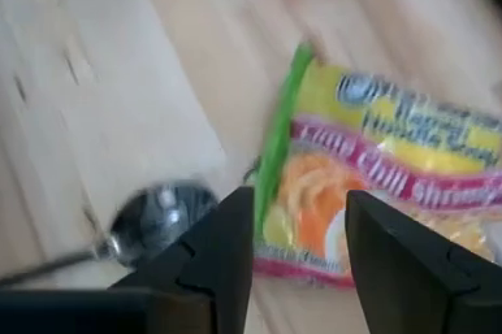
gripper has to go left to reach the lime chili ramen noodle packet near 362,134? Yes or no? no
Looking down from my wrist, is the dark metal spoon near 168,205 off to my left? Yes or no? yes
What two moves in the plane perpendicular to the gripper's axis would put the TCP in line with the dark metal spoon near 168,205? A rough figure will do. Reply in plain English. The in-plane displacement from the gripper axis to the dark metal spoon near 168,205 amounts to 5 centimeters to the left and 4 centimeters down.
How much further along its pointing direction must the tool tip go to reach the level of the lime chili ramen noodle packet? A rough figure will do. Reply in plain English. The axial distance from the jaws to the lime chili ramen noodle packet is 10 centimeters.
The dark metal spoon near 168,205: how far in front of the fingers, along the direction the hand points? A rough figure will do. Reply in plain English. The along-axis distance from the fingertips to the dark metal spoon near 168,205 works out to 7 centimeters.
